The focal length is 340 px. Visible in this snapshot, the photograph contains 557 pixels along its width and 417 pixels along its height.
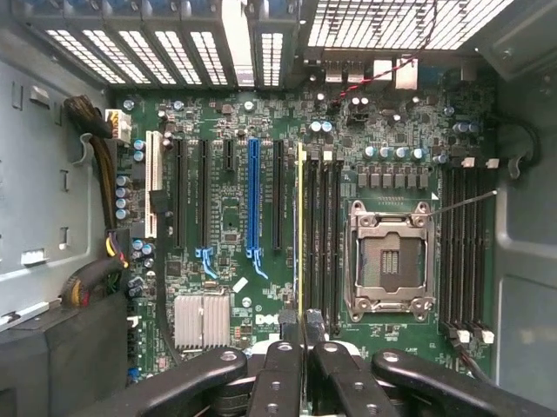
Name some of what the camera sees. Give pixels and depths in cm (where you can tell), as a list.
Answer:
- ram (300, 235)
- motherboard (228, 218): 28.8 cm
- processor socket (389, 261): 28.9 cm

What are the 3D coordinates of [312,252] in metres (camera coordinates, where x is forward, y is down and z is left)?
(0.287, 0.033, -0.030)

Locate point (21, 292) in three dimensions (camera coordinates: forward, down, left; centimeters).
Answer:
(18.6, 4.4, 14.1)

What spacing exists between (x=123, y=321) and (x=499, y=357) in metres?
0.31

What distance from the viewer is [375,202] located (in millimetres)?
290

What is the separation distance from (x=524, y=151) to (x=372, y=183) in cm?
11.8

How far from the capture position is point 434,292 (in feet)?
0.96

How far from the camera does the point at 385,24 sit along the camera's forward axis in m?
0.22

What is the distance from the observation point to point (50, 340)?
0.574 feet

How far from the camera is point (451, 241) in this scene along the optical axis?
292 millimetres

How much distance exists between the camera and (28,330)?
0.565 ft

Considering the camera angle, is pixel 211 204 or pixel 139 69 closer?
pixel 139 69

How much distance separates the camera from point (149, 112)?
11.24 inches

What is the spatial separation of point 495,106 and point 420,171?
8.8 centimetres

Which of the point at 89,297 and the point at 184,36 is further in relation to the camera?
the point at 89,297

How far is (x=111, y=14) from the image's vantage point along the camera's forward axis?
177mm

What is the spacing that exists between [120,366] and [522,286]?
0.31m

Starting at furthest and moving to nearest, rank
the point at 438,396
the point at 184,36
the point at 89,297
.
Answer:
the point at 89,297
the point at 184,36
the point at 438,396
